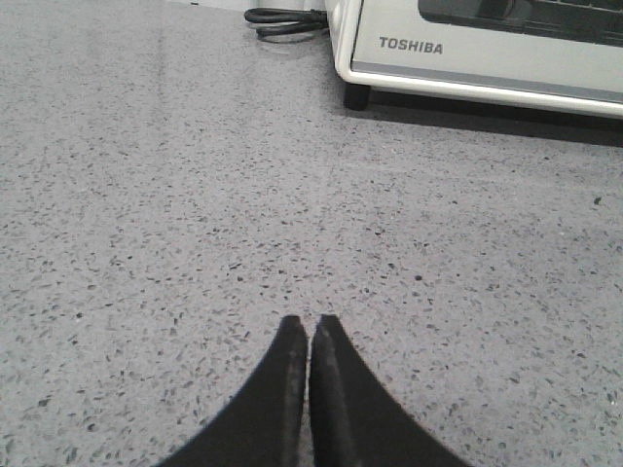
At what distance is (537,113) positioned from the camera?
1.169ft

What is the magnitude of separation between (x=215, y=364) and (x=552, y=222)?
0.617ft

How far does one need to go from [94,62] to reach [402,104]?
234mm

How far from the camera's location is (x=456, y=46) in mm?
303

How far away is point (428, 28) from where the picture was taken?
29.8cm

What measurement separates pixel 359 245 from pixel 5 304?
0.460 ft

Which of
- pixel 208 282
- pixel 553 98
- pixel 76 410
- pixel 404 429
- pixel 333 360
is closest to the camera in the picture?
pixel 404 429

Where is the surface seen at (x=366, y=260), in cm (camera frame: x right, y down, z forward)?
(2.4, 2.0, 21.3)

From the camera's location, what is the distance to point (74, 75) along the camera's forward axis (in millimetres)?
341

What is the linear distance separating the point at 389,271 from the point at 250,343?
2.78 inches

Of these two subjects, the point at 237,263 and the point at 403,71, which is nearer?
the point at 237,263

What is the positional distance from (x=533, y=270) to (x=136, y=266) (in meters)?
0.172

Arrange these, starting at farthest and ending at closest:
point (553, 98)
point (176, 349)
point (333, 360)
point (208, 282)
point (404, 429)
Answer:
point (553, 98) → point (208, 282) → point (176, 349) → point (333, 360) → point (404, 429)

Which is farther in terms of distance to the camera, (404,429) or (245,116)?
(245,116)

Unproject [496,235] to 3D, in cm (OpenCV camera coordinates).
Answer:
(9.1, 1.1, 23.8)

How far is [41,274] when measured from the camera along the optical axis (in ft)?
0.604

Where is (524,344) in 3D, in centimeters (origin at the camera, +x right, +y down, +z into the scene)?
(8.0, 4.9, 18.3)

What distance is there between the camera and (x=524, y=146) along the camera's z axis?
0.327 m

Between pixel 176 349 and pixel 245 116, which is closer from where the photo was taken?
pixel 176 349

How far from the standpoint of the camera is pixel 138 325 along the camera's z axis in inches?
6.68

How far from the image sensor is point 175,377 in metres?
0.155

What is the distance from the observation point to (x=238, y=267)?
20.0 centimetres

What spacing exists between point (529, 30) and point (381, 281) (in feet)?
0.654
